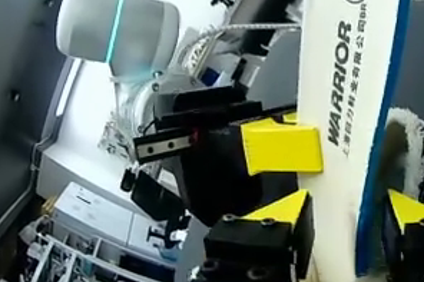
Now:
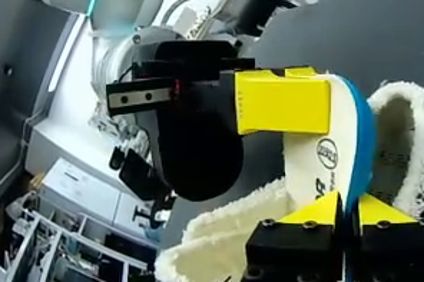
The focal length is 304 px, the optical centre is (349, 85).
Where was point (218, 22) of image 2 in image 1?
[222, 42]
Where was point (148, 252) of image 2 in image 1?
[164, 272]
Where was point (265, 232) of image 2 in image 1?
on the gripper
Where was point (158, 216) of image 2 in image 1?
[173, 236]
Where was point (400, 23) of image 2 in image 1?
hidden
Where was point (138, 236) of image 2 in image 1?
[153, 257]
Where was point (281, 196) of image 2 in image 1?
hidden
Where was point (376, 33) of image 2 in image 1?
hidden
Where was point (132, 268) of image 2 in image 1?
out of view
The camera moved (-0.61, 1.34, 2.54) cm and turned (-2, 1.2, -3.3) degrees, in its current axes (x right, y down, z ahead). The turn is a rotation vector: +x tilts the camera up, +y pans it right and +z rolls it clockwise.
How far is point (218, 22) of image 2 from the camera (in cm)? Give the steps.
Match in image 1: (222, 42)
Lens distortion: too large to triangulate
Estimated depth ≈ 127.7 cm
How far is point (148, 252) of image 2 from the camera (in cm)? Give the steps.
Match in image 1: (164, 272)
Lens distortion: too large to triangulate
Estimated depth ≈ 254.5 cm
